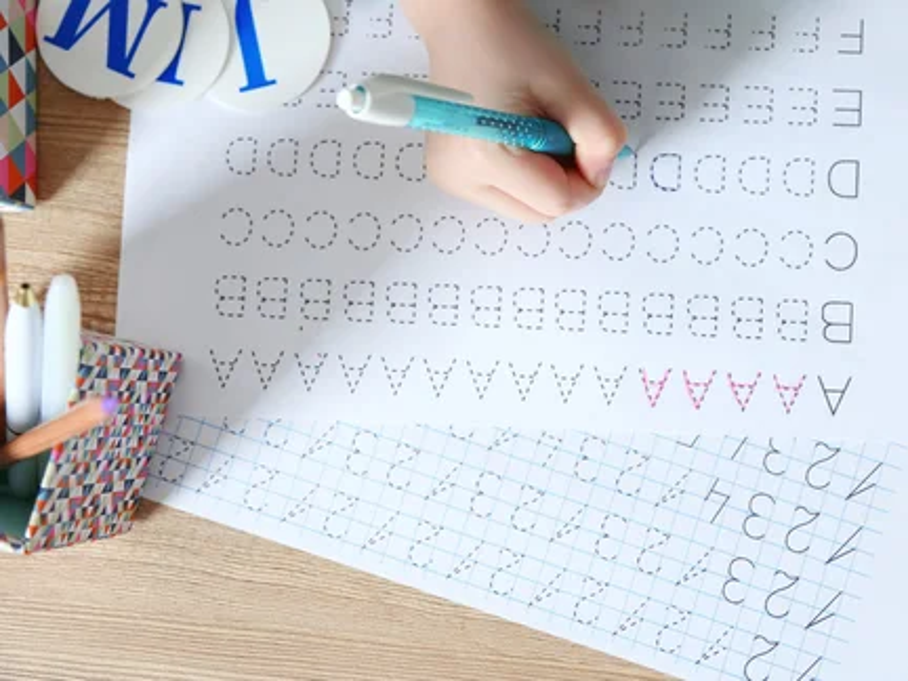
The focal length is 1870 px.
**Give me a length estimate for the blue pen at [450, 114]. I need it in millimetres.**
130 millimetres

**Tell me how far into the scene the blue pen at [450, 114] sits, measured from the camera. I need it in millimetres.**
828 millimetres

